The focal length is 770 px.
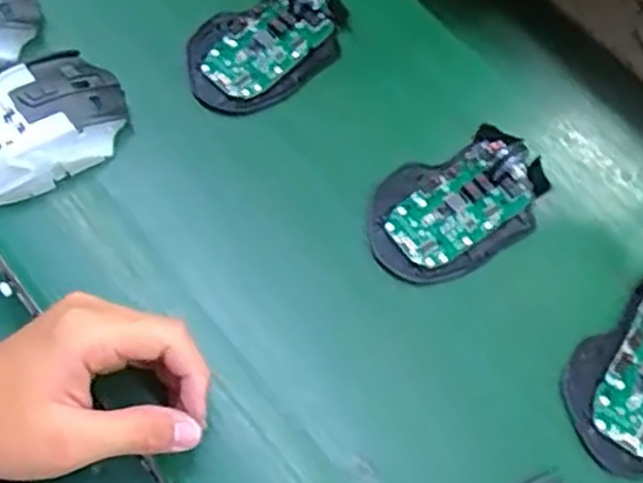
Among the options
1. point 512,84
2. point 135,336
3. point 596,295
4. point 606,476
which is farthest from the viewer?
point 512,84

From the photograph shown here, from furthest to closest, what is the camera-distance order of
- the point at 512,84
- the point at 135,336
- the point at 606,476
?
1. the point at 512,84
2. the point at 606,476
3. the point at 135,336

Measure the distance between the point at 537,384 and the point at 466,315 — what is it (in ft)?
0.175

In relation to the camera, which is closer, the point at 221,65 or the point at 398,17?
the point at 221,65

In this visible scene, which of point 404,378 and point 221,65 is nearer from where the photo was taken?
point 404,378

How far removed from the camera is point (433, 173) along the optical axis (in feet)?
1.558

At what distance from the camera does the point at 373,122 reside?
487mm

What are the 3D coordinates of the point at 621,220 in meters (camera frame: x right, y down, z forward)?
(0.183, -0.013, 0.489)

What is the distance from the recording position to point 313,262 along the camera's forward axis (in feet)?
1.477

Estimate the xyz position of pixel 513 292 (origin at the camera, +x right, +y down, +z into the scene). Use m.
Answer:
(0.110, 0.029, 0.452)

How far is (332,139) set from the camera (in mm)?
478

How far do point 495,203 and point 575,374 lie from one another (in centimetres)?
10.8

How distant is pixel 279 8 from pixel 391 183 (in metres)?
0.135

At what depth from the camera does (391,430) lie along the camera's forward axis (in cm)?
41.9

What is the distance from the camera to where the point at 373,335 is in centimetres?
43.4

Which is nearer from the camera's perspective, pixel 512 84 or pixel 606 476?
pixel 606 476

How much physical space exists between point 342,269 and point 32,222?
18.3cm

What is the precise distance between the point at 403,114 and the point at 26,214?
0.238 m

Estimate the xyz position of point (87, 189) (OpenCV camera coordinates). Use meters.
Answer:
(-0.139, -0.031, 0.451)

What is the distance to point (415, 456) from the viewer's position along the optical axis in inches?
16.26

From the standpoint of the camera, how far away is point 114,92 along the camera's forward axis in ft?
1.483

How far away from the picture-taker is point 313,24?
19.81 inches

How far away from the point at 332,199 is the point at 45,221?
0.170 metres
